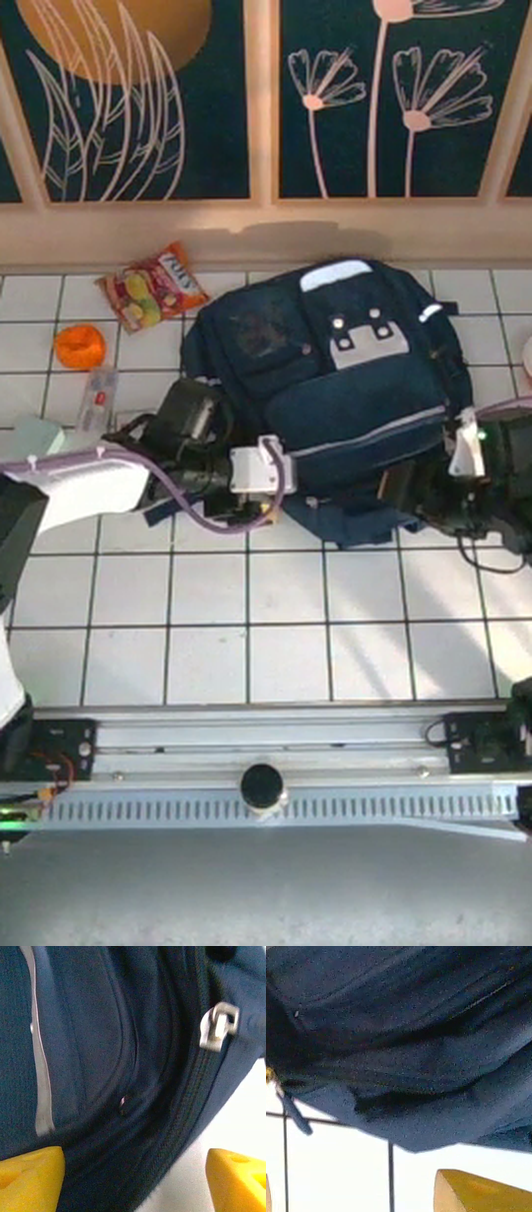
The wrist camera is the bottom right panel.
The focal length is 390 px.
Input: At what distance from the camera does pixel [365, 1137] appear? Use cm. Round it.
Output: Estimated at 25 cm.
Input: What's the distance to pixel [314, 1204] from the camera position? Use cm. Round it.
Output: The depth is 28 cm.
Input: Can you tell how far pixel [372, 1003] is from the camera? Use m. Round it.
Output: Its depth is about 0.18 m.
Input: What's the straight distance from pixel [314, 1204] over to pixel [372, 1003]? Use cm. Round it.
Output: roughly 17 cm
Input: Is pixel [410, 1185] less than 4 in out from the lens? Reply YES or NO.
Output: NO
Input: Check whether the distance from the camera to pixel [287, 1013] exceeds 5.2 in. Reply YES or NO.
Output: YES
